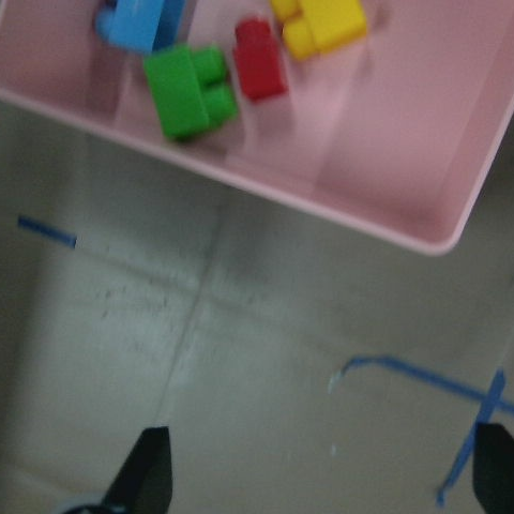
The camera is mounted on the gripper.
> What is the separation between the fingertips and the small red plastic brick? Round it.
approx 29 cm
